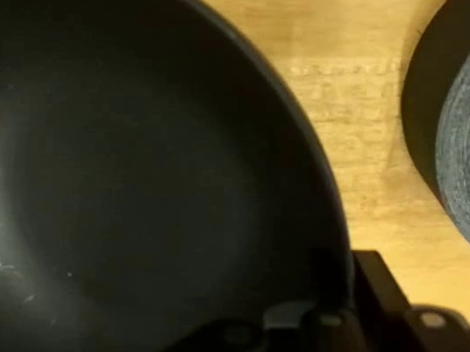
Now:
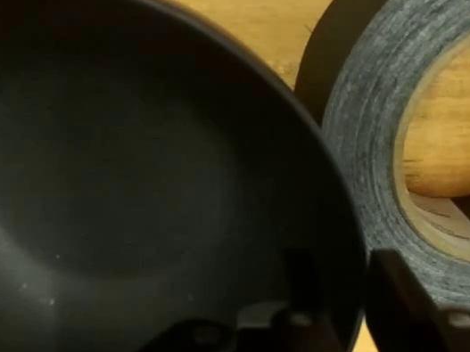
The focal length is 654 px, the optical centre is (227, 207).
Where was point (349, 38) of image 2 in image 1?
[463, 46]
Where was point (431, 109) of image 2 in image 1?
out of view
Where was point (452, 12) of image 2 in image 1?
out of view
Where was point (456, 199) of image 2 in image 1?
out of view
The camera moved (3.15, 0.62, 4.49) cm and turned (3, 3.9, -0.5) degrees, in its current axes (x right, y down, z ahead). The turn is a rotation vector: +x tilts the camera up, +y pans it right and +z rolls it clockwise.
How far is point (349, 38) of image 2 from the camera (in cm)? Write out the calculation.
Same point in image 1: (463, 46)
Lens distortion: small
With the camera's turn undone = (463, 46) rotated by (-3, -3.9, 0.5) degrees = (413, 87)
Disparity in x = 413 - 349 = 64 px
Pixels from centre = 413 - 227 = 186 px
Depth = (focal length * move right - pixels from centre * move ahead) / disparity = (654 * 3.15 - 186 * 4.49) / 64 = (2060.1 - 835.14) / 64 = 1224.96 / 64 = 19.1 cm
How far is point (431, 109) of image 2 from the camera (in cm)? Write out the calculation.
Same point in image 1: out of view, so can't triangulate
Estimated depth ≈ 24.7 cm
